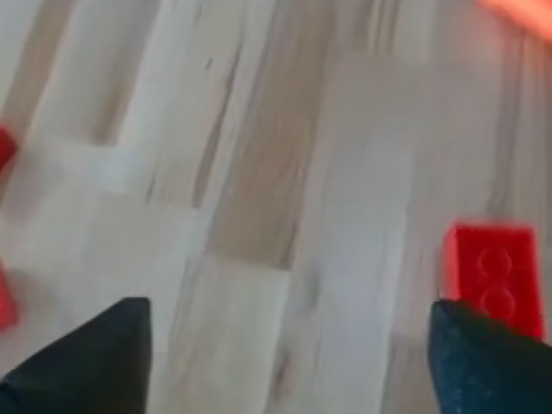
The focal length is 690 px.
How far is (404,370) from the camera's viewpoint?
0.276 m

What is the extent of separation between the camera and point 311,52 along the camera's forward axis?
338mm

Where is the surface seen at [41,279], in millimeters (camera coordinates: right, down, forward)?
(-102, 31, 293)

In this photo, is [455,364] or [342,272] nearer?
[455,364]

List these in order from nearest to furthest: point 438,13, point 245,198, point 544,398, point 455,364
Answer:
point 544,398 < point 455,364 < point 245,198 < point 438,13

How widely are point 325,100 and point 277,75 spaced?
2.7 cm

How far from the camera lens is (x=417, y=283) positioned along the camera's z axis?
29.1 cm

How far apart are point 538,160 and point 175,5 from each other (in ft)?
0.628

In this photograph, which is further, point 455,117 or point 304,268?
point 455,117

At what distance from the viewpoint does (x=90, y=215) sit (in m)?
0.305

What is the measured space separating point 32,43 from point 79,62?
28mm

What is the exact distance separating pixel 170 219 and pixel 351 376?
10.3cm

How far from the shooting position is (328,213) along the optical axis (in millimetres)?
304

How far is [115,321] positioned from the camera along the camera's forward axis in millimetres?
93

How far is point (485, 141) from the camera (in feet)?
1.038

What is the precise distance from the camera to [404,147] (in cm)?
31.6

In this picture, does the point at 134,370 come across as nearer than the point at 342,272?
Yes

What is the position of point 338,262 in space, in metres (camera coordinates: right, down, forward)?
(0.026, 0.024, 0.295)

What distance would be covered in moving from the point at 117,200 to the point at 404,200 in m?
0.128

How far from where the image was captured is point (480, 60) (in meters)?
0.334

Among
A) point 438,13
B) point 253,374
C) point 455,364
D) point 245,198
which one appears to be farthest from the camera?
point 438,13

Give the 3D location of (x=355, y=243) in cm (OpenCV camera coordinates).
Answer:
(3.4, 1.6, 29.8)
